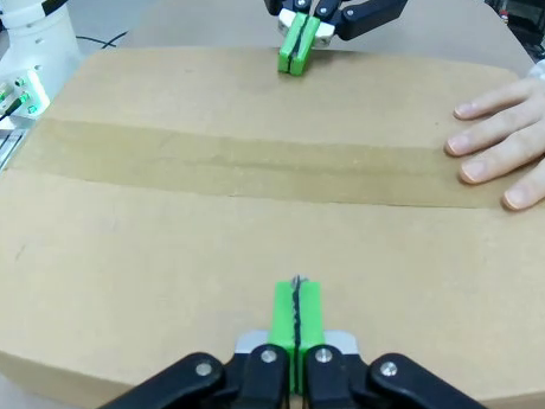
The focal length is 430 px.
closer to viewer pixel x=288, y=68 vs pixel x=139, y=375	Pixel x=139, y=375.
pixel x=224, y=374 → pixel x=204, y=343 length	4.8 cm.
pixel x=204, y=343 observed depth	14.8 cm.
estimated depth of pixel x=7, y=45	242.4 cm.
pixel x=7, y=45–pixel x=326, y=353 distance	319.8 cm.
closer to viewer pixel x=127, y=358 vs pixel x=224, y=374	Pixel x=224, y=374.
